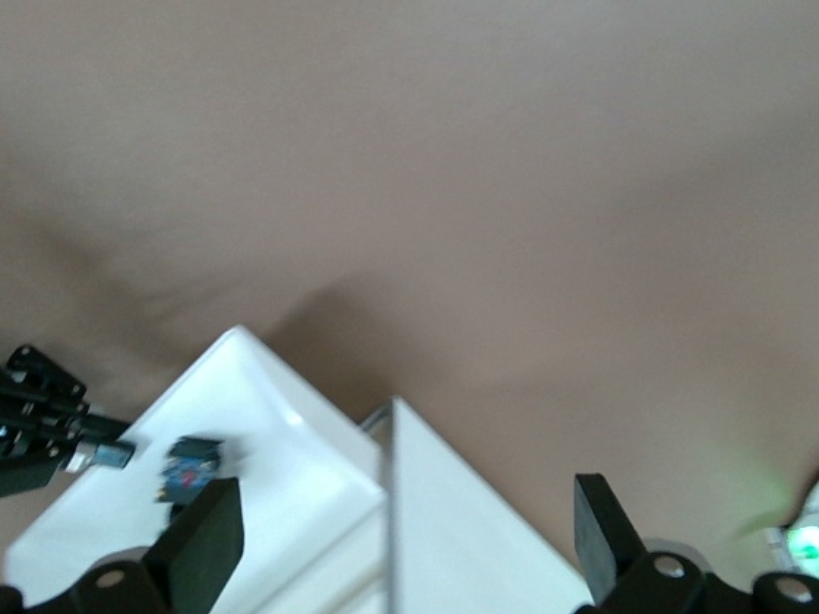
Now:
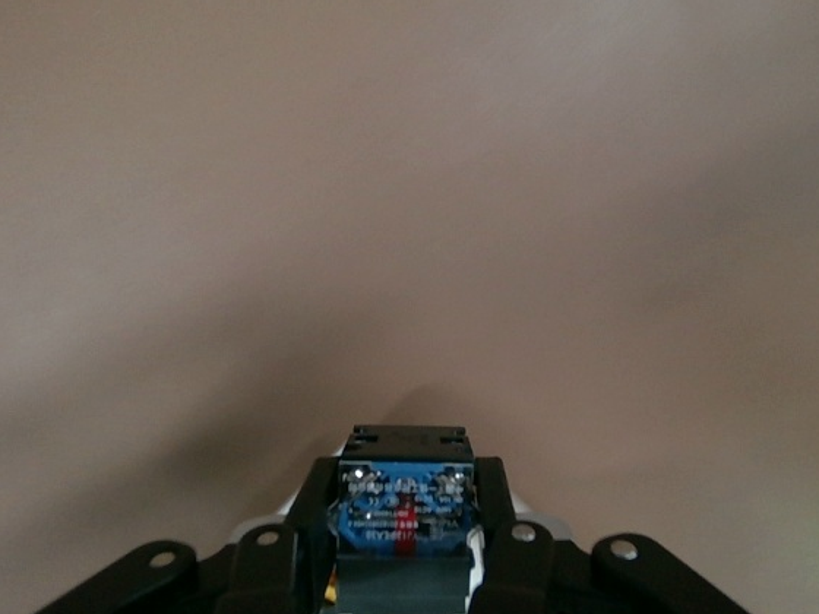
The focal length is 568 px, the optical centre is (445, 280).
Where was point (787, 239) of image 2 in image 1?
[693, 155]
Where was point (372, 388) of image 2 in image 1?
[270, 287]
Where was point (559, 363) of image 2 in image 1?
[460, 270]
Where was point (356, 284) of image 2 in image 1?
[253, 180]
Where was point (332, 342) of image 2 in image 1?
[230, 239]
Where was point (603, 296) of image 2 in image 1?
[505, 204]
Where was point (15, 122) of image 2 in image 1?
out of view
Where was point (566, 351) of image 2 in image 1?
[467, 259]
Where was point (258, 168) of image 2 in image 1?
[149, 52]
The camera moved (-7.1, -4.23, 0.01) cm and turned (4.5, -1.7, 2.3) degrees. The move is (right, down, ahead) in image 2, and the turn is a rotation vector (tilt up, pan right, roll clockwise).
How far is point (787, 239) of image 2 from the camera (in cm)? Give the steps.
In image 1: (693, 155)
Lens distortion: small
Without the rotation = (693, 155) rotated by (-4.5, 1.7, -2.3) degrees = (705, 190)
Shift in x = 705 - 787 = -82 px
Pixels from centre = 705 - 445 = 260 px
Depth = (focal length * move right - pixels from centre * move ahead) / shift = (568 * (-7.1) - 260 * 0.01) / (-82) = (-4032.8 - 2.6) / (-82) = -4035.4 / (-82) = 49.2 cm
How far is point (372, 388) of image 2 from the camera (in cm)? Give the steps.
In image 1: (270, 287)
Lens distortion: small
Without the rotation = (270, 287) rotated by (-4.5, 1.7, -2.3) degrees = (289, 338)
Shift in x = 289 - 372 = -83 px
Pixels from centre = 289 - 445 = -156 px
Depth = (focal length * move right - pixels from centre * move ahead) / shift = (568 * (-7.1) - (-156) * 0.01) / (-83) = (-4032.8 - (-1.56)) / (-83) = -4031.24 / (-83) = 48.6 cm
